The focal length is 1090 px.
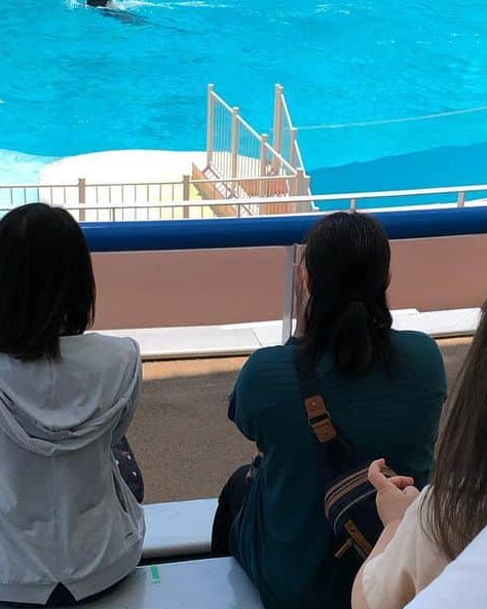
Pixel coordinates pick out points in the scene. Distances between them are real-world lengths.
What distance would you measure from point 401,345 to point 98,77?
37.7ft

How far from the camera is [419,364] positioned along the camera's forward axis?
6.40ft

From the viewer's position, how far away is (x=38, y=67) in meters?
13.1

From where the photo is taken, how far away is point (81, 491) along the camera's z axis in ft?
6.65

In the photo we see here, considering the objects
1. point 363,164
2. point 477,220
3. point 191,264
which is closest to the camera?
point 477,220

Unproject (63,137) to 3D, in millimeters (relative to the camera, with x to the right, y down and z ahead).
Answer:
(-1845, -1722, 11350)

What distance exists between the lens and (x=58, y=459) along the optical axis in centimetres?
200

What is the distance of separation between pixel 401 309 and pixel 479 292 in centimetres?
66

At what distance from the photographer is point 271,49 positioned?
1413 cm

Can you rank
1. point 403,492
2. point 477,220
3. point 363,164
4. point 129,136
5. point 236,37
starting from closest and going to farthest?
point 403,492
point 477,220
point 363,164
point 129,136
point 236,37

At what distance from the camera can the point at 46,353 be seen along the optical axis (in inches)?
76.5

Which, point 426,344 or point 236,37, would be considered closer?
point 426,344

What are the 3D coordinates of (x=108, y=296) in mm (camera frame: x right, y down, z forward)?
(-493, -30, 4030)

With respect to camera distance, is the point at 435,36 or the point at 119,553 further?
the point at 435,36

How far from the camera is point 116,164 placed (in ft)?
30.4

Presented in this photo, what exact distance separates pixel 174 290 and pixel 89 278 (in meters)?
2.10

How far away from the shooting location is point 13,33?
14067 mm

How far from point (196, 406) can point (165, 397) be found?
0.10m

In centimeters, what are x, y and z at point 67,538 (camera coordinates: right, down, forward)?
(-32, 43, 199)

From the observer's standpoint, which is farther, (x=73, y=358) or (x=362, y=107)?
(x=362, y=107)

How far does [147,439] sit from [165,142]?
8646 millimetres

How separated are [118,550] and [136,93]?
10.8 meters

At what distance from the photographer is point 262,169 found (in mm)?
6662
